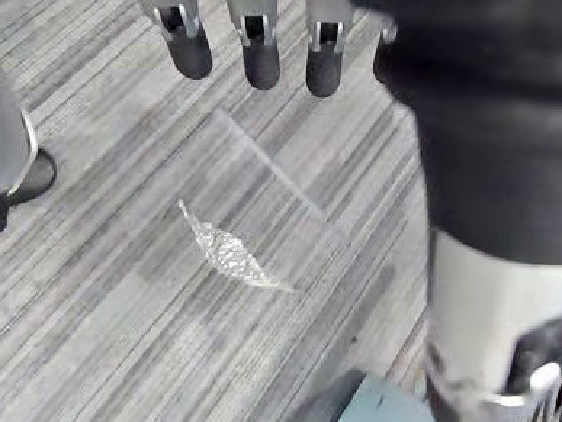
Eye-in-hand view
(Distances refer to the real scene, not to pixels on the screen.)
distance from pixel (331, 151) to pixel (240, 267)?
21.6 centimetres or so.

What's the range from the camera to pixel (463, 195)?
8.5 centimetres.

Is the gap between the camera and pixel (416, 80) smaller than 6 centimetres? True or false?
False.

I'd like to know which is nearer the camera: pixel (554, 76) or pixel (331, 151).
Pixel (554, 76), by the look of it.

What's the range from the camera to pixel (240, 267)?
Roughly 59.8 centimetres from the viewpoint.

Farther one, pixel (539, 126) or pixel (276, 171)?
The more distant is pixel (276, 171).

